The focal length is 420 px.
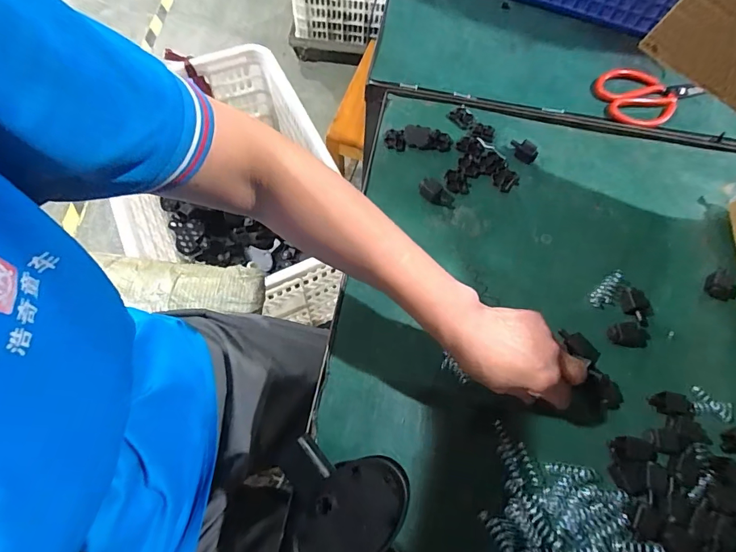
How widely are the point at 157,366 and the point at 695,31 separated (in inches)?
22.56

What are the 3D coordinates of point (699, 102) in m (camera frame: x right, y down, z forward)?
(0.457, -0.239, 0.574)

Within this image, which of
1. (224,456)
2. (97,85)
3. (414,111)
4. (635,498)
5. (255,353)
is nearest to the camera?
(97,85)

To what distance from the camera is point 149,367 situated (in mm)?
372

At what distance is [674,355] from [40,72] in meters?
0.54

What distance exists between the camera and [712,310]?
454 mm

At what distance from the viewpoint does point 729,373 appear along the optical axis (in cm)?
42.2

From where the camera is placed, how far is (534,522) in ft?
1.17

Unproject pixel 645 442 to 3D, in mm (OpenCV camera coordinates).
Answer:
(256, 153, 385)

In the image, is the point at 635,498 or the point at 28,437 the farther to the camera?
the point at 635,498

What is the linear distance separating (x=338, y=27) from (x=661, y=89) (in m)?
1.24

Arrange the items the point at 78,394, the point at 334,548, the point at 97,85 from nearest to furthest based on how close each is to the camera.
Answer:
the point at 97,85, the point at 78,394, the point at 334,548

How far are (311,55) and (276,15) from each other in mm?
258

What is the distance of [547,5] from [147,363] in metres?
0.74

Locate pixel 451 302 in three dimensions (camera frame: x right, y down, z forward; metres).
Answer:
(0.069, 0.022, 0.342)

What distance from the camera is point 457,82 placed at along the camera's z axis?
576 millimetres

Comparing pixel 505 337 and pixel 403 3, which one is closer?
pixel 505 337

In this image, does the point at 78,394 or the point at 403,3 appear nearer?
the point at 78,394

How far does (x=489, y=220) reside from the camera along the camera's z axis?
491 mm

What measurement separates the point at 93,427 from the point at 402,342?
0.26 metres

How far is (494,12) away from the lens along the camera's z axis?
658 mm

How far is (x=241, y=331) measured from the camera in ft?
1.66

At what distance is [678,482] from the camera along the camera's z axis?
37.0 centimetres
